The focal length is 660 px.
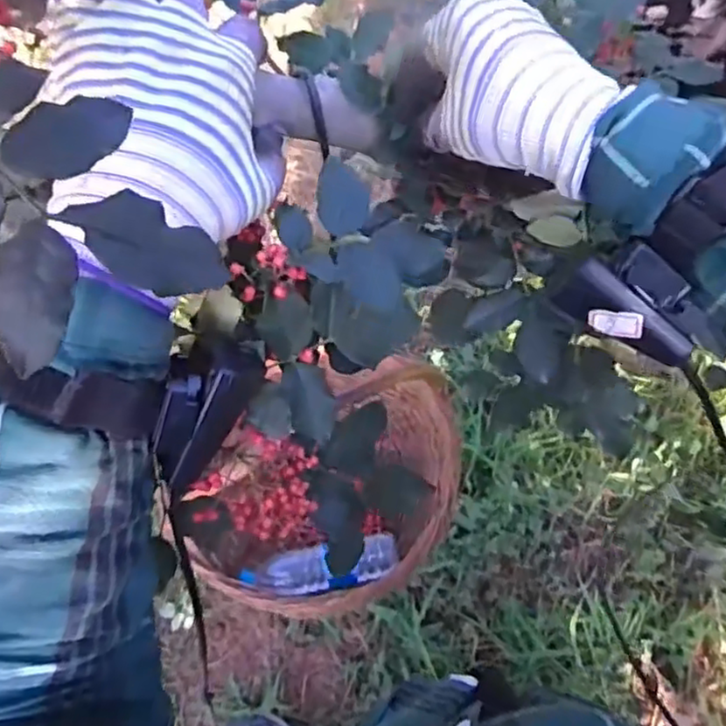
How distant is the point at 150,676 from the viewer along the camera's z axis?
12.82 inches

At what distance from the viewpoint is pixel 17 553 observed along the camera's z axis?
0.26 meters

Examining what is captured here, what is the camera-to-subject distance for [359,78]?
390 mm

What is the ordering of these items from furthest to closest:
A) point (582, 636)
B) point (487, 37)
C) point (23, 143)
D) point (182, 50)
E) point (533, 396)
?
1. point (582, 636)
2. point (533, 396)
3. point (487, 37)
4. point (182, 50)
5. point (23, 143)

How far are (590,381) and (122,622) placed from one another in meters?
0.36

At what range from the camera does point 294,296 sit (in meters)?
0.32

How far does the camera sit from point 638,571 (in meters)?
1.50

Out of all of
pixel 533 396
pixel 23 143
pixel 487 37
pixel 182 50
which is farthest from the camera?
pixel 533 396

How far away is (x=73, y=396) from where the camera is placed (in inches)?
9.54

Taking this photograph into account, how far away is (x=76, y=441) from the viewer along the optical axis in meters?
0.27

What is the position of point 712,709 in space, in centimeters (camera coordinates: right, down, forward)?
(74.4, 73.9, 141.1)

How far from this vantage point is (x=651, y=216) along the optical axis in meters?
0.29

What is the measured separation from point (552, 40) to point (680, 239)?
11.7 centimetres

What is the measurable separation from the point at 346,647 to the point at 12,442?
1335mm

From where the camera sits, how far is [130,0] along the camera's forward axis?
280 millimetres

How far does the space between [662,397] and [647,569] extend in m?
0.43

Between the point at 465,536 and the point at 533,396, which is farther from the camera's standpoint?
the point at 465,536

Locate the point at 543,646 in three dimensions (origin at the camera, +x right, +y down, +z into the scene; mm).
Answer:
(389, 611, 1426)

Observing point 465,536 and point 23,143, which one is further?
point 465,536

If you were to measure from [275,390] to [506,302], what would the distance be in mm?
138

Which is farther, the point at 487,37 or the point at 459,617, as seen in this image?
the point at 459,617

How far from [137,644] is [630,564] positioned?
142.2cm

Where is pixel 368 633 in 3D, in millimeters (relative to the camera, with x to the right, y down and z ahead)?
(12, 594, 1454)
